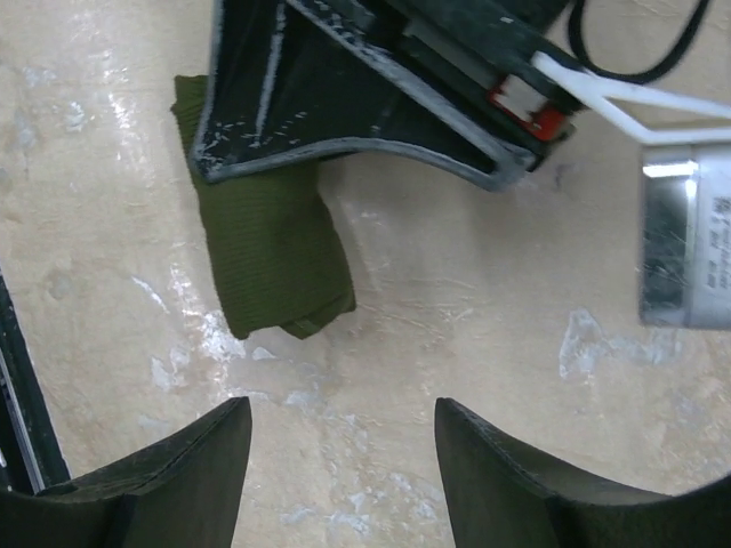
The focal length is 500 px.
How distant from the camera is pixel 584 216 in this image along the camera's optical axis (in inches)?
9.02

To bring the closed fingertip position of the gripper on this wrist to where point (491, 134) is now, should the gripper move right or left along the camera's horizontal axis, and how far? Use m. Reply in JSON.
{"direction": "right", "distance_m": 0.038}

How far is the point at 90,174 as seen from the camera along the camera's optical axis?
0.713 feet

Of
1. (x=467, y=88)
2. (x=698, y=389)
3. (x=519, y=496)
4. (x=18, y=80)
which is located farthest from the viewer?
(x=698, y=389)

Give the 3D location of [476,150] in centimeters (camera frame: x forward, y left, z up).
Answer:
(12.7, -2.8, 3.2)

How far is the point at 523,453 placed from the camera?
0.302 feet

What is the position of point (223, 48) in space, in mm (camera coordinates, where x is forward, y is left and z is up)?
(155, 45, 71)

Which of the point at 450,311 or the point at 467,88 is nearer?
the point at 467,88

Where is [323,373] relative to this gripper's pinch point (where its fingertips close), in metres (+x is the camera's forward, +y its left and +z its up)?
(0.082, 0.012, -0.008)

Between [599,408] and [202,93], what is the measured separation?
8.63 inches

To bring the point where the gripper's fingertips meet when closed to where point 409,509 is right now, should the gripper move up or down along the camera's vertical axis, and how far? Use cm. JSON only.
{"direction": "down", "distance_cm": 7.3}

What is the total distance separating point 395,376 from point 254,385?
65 mm

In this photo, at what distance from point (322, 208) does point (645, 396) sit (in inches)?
6.90

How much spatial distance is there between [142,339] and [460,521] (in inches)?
6.65

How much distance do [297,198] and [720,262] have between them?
127mm

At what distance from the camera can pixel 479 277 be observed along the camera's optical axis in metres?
0.228

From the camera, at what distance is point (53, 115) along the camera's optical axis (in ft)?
0.707

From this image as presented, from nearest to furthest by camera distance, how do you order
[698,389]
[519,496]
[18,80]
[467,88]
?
[519,496] → [467,88] → [18,80] → [698,389]

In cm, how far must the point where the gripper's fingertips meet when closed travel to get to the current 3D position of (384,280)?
8.9

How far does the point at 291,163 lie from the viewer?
0.162 metres

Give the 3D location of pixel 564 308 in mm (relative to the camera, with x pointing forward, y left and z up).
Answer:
(231, -92, -16)

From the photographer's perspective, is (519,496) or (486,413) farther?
(486,413)

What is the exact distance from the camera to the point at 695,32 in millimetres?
225

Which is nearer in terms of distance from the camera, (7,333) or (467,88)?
(467,88)

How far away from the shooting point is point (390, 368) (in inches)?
8.99

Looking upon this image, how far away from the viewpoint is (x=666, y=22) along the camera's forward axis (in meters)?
0.226

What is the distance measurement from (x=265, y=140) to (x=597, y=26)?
0.164 meters
